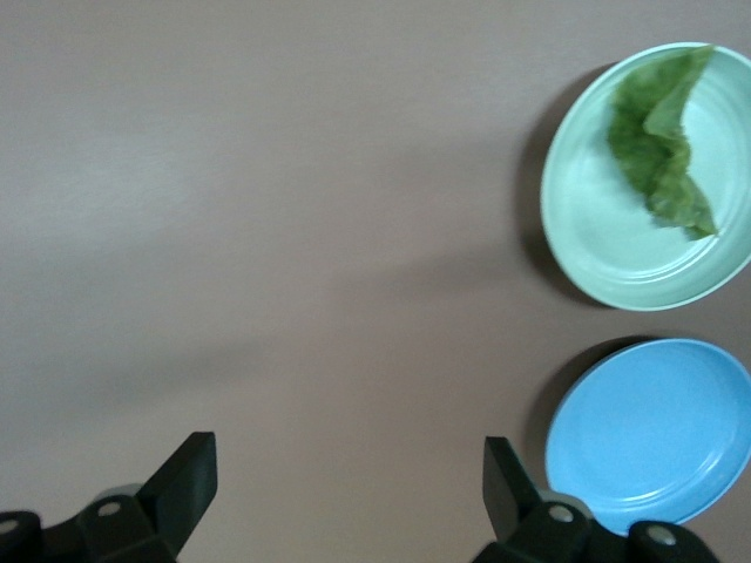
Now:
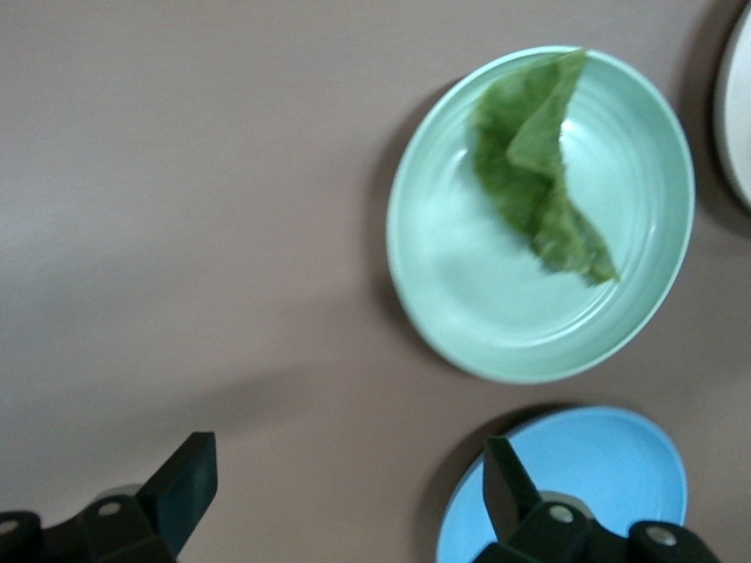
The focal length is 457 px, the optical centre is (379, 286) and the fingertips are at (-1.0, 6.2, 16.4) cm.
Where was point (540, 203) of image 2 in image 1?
[658, 168]
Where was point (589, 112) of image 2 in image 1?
[708, 96]
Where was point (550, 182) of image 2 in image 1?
[668, 152]
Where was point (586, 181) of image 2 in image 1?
[697, 153]
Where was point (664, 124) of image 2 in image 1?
out of view
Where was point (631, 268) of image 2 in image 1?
[729, 227]
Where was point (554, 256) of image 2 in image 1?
[665, 211]
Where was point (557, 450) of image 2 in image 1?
[648, 371]
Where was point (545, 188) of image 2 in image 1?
[663, 156]
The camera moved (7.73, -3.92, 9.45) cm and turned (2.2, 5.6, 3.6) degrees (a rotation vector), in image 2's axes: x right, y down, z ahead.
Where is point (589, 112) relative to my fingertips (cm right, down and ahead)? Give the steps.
Match in image 1: (708, 96)
Lens distortion: too large to triangulate
Depth by eye: about 27.7 cm
Right of the camera: about 12.9 cm
Down from the camera: about -10.7 cm
Offset = (right, down, depth) - fingertips = (12.9, -10.7, 27.7) - (-1.0, 6.2, 16.4) = (13.9, -16.9, 11.3) cm
Between the fingers? no
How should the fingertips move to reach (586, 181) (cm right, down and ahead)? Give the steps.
Match in image 1: (697, 153)
Lens distortion: small, but the parallax is too slight for a reliable depth
Depth by eye: about 29.0 cm
Right of the camera: about 13.3 cm
Down from the camera: about -6.8 cm
Offset = (right, down, depth) - fingertips = (13.3, -6.8, 29.0) - (-1.0, 6.2, 16.4) = (14.3, -13.0, 12.6) cm
Between the fingers? no
